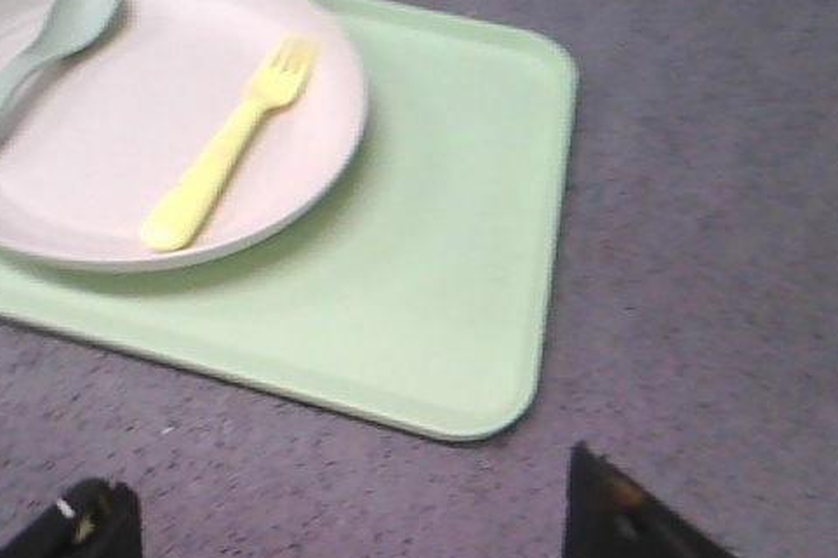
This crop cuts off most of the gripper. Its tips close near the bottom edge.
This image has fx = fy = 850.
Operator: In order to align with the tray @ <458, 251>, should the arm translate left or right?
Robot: Right, that's it.
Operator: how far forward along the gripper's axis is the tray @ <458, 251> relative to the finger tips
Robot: Roughly 27.8 centimeters.
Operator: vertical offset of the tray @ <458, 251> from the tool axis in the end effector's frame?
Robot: Move the gripper 4.6 centimeters down.
